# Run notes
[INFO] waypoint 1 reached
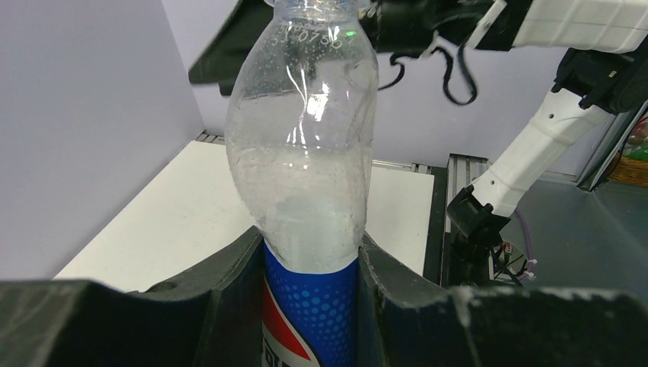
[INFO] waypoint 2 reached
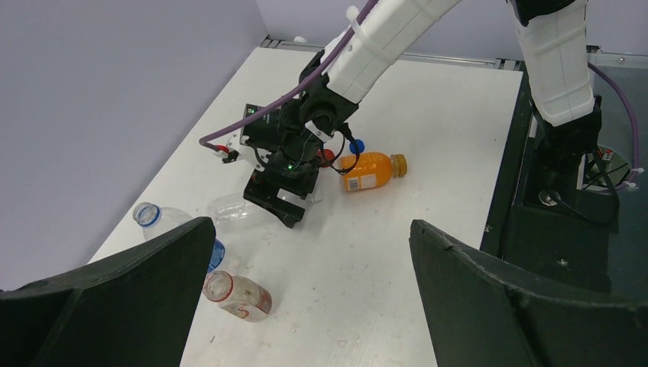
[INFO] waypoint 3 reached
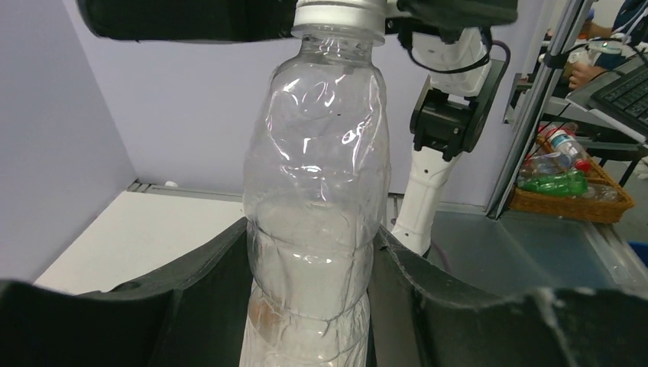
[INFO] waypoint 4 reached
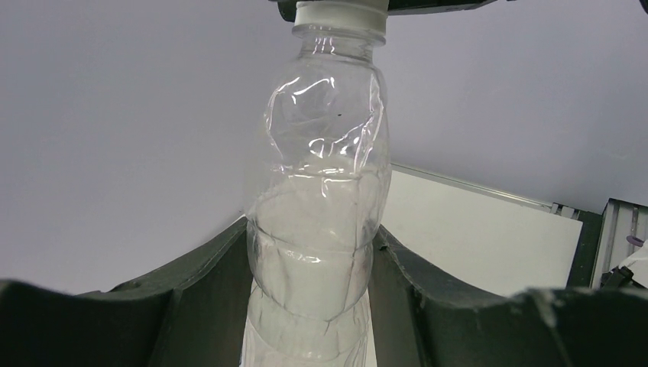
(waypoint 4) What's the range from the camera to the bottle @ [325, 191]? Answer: 10.0 centimeters.
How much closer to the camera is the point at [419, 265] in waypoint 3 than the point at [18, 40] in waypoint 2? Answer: 41.0 centimeters.
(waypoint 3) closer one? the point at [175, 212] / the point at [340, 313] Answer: The point at [340, 313].
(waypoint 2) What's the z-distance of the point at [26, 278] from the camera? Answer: 59.2 centimeters.
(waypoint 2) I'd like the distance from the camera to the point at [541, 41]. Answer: 35.0 centimeters.
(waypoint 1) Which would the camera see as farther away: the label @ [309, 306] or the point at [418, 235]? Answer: The point at [418, 235].
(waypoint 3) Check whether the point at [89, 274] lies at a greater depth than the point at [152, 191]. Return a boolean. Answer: False
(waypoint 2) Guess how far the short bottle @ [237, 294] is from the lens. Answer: 44.7 centimeters.
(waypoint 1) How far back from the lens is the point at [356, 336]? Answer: 10.0 centimeters.
